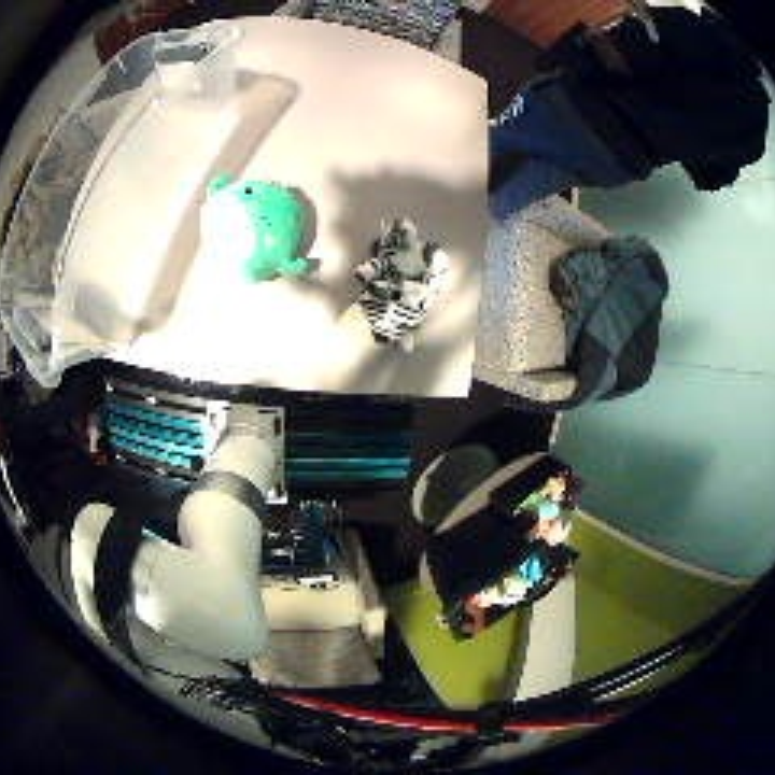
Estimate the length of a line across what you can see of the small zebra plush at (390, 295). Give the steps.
Real size ~ 14.1 cm
Opposite edges: (371, 330), (420, 243)
Apparent size = sqrt((420 - 371)**2 + (330 - 243)**2) = 100 px
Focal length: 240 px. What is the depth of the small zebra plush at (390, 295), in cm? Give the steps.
Depth = focal length * real size / apparent size = 240 * 14.1 / 100 = 33.8 cm
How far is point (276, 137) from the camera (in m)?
0.290
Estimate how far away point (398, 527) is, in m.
1.241
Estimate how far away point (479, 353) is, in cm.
111.6
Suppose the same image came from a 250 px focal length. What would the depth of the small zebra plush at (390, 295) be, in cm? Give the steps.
Depth = focal length * real size / apparent size = 250 * 14.1 / 100 = 35.2 cm
